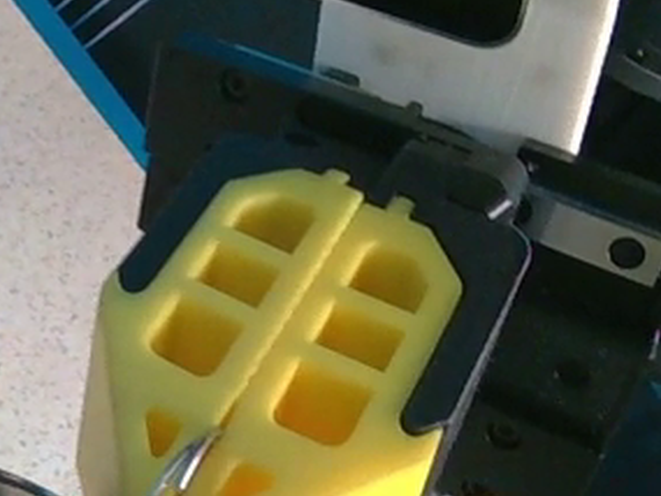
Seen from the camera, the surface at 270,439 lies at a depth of 113 mm.
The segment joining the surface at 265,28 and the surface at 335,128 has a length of 539 mm.
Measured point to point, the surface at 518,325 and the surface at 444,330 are 44 mm apart.
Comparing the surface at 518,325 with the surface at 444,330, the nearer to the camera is the surface at 444,330.
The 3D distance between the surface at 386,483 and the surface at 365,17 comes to 89 mm.
